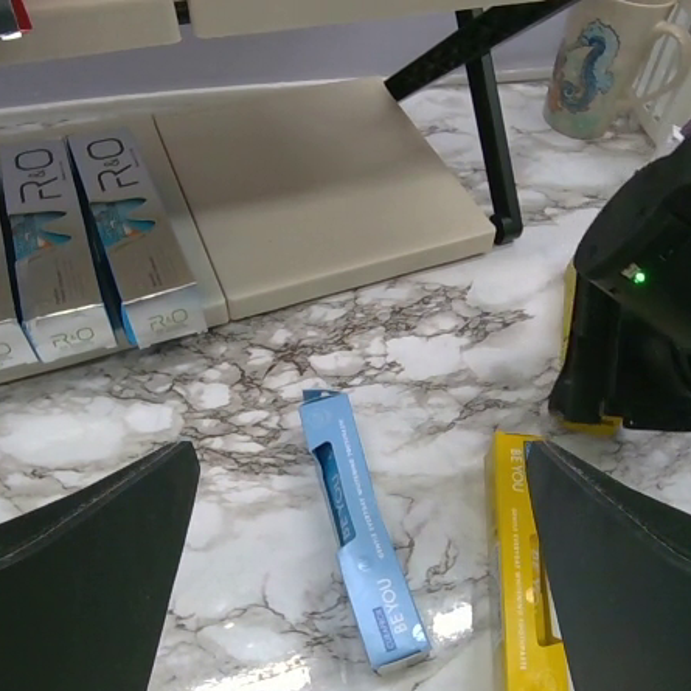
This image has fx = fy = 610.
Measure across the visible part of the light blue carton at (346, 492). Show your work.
True size ≈ 17.1 cm
Endpoints: (313, 390), (403, 665)
Size in the image = sqrt((403 - 313)^2 + (665 - 390)^2) = 289 px
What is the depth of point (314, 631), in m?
0.345
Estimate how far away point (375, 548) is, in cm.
33.4
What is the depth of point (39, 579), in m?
0.084
